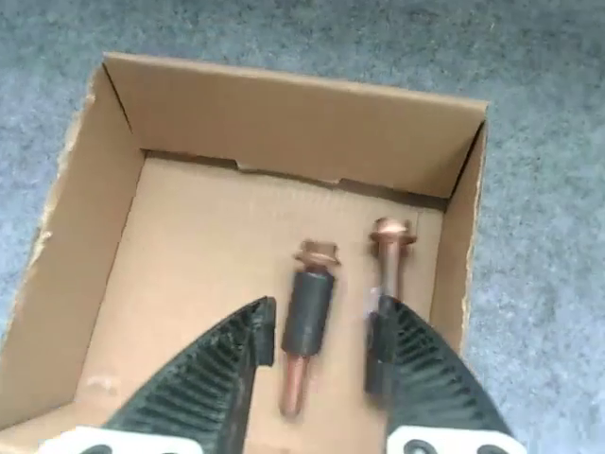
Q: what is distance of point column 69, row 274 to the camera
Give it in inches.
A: ~6.8 in.
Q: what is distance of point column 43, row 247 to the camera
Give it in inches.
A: ~6.1 in.
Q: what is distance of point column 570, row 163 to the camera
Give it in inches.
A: ~7.8 in.
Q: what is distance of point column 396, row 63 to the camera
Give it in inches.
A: ~8.5 in.
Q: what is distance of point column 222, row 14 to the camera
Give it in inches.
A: ~9.0 in.
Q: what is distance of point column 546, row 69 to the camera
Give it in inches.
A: ~8.2 in.
